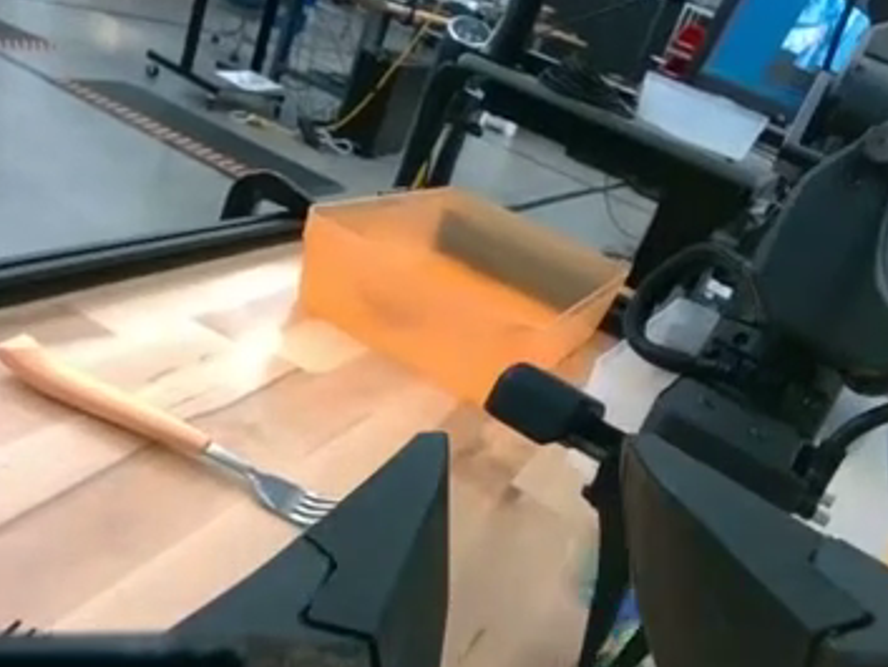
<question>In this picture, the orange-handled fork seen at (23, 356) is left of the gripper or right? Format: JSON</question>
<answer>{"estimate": "left"}</answer>
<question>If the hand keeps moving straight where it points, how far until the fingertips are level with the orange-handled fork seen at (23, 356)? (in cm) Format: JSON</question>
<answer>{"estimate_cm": 25.5}</answer>
